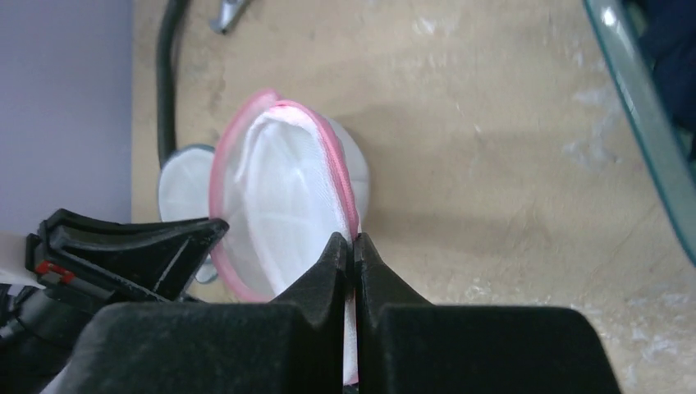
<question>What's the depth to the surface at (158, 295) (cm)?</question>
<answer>28.7 centimeters</answer>
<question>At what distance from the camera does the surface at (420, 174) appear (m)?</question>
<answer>0.327 meters</answer>
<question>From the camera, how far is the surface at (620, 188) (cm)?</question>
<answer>23.8 centimeters</answer>
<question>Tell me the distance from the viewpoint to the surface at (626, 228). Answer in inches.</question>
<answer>9.4 inches</answer>
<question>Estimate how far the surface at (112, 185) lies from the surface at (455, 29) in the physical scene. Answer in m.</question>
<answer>0.708 meters</answer>
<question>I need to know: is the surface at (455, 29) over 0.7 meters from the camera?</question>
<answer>no</answer>
